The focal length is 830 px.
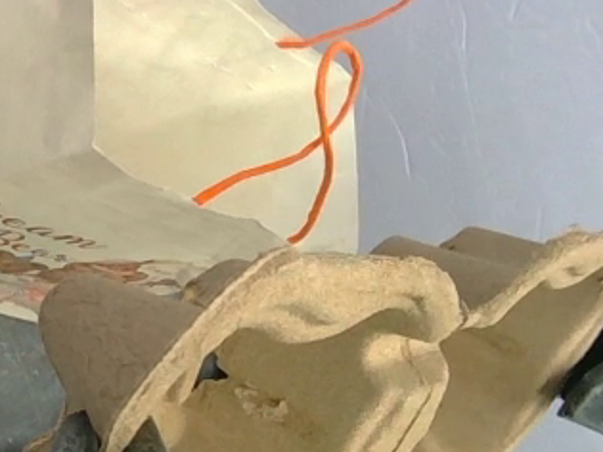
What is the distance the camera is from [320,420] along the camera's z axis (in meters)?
0.184

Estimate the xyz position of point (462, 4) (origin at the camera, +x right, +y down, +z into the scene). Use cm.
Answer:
(13.9, -19.9, 83.2)

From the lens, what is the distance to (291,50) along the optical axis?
480 mm

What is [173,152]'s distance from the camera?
0.500m

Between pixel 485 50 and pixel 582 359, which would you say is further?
pixel 485 50

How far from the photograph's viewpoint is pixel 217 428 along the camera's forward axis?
182mm

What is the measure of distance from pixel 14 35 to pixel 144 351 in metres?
0.279

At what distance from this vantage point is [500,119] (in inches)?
32.62

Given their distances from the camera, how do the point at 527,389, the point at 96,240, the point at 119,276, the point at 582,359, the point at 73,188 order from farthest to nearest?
the point at 119,276, the point at 96,240, the point at 73,188, the point at 582,359, the point at 527,389

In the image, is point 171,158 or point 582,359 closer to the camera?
point 582,359

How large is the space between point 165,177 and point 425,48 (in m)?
0.425

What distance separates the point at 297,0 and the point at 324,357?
0.762 m

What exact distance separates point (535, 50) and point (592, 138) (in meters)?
0.092

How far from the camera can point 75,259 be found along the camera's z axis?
439mm

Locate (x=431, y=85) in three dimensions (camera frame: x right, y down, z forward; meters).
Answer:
(0.117, -0.131, 0.850)

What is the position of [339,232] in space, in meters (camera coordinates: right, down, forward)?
(0.021, 0.005, 0.520)

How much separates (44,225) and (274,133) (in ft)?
0.628

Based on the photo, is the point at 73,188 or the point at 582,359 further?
the point at 73,188

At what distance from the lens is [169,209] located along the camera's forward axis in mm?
367

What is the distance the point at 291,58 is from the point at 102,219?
0.549 ft

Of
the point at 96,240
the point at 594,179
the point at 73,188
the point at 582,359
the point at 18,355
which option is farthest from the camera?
the point at 594,179

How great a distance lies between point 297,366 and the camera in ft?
0.601

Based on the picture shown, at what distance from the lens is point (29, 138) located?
338 mm
